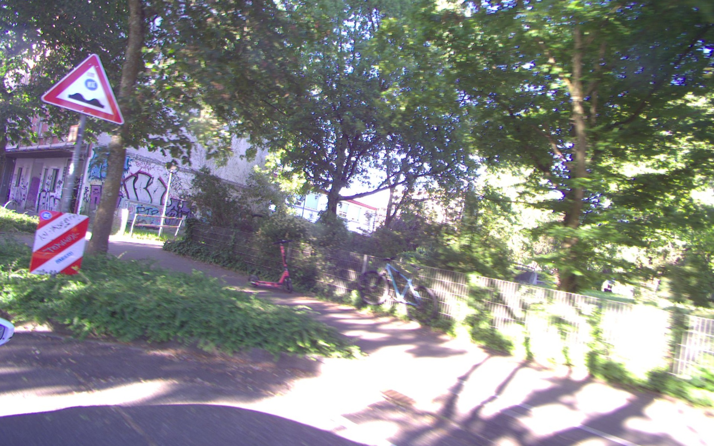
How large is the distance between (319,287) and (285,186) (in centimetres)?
1594

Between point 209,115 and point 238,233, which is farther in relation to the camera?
point 238,233

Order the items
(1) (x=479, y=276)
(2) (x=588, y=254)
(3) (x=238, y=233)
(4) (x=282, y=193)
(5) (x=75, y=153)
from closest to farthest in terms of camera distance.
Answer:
(1) (x=479, y=276) < (2) (x=588, y=254) < (3) (x=238, y=233) < (5) (x=75, y=153) < (4) (x=282, y=193)

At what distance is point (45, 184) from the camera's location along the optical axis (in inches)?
899

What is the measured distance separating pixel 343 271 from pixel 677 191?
296 inches

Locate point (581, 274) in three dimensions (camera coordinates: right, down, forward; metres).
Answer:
(4.18, 0.75, 6.89)

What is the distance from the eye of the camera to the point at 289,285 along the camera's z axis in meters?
8.70

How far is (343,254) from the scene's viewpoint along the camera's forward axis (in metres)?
9.07

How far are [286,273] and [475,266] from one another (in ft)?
14.0

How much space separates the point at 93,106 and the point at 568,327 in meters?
8.55

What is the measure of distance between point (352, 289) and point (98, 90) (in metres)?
5.73

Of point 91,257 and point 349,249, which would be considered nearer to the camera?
point 91,257

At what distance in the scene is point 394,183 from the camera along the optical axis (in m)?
18.3

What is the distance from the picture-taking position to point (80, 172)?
21.2 meters

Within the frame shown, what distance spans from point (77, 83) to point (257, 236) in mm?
6496

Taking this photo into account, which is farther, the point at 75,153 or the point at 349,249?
the point at 75,153

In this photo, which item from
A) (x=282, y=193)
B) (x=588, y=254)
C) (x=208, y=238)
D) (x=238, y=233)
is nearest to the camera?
(x=588, y=254)

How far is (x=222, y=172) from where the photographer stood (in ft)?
81.7

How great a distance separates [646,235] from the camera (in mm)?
6097

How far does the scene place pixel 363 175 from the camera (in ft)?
53.0

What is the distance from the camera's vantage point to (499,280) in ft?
26.1

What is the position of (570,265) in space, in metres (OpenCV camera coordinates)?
(4.27, 0.62, 7.40)

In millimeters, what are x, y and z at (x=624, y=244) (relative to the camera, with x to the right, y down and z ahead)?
(4869, 200, 6708)
